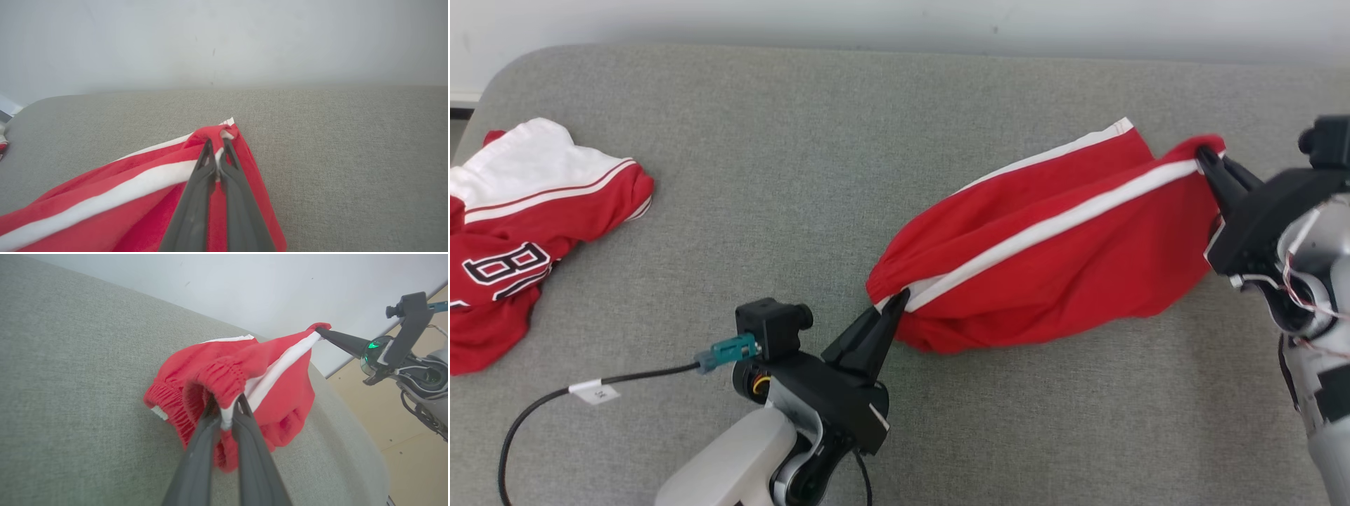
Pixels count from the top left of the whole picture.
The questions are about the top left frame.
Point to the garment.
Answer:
(122,195)

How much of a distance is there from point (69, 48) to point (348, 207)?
713mm

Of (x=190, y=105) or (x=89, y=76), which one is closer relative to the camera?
(x=190, y=105)

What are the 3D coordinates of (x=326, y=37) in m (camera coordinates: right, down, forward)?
(0.195, -0.196, 0.321)

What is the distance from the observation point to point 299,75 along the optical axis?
393 millimetres

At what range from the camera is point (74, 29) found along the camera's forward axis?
41.3 centimetres

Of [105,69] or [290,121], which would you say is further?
[105,69]

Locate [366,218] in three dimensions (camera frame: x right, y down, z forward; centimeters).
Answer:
(13.1, 7.4, 15.6)

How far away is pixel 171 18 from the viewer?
0.353 meters

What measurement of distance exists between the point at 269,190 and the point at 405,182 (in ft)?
0.452

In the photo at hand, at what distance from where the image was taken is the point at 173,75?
0.471 meters

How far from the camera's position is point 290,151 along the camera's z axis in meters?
0.211

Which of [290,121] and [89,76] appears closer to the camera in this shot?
[290,121]

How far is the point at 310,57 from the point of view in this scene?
35.8 cm

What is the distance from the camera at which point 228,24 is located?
0.342 metres

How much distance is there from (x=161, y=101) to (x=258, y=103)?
18.7 cm

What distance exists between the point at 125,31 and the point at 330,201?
517 millimetres

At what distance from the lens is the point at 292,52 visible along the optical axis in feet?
1.170
